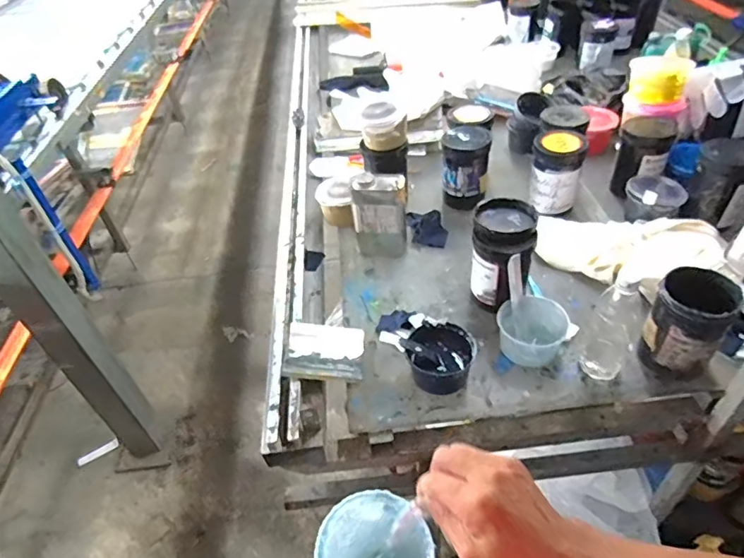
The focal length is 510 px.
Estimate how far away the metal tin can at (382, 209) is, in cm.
107.0
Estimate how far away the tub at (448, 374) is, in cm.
86.2
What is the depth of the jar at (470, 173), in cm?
119.5
